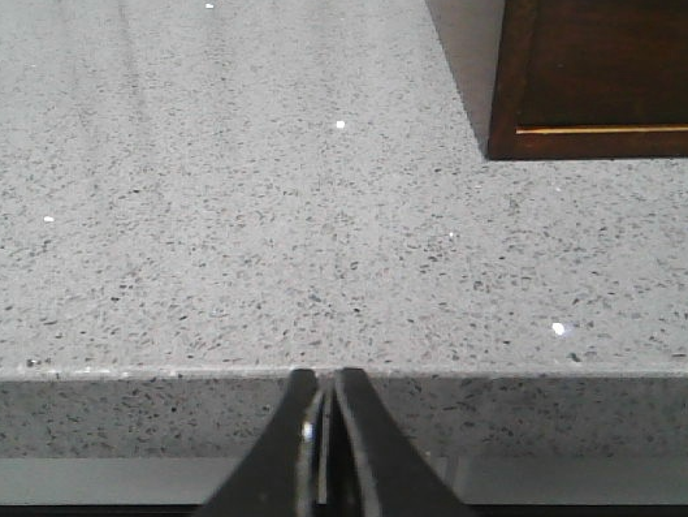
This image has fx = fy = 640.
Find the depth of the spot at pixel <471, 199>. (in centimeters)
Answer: 25.2 cm
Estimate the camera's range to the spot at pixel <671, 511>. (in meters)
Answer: 0.222 m
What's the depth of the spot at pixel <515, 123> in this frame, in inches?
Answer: 10.4 in
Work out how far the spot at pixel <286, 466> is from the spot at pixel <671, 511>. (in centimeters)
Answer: 19.1 cm
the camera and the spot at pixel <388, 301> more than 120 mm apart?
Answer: yes
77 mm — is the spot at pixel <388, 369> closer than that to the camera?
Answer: no
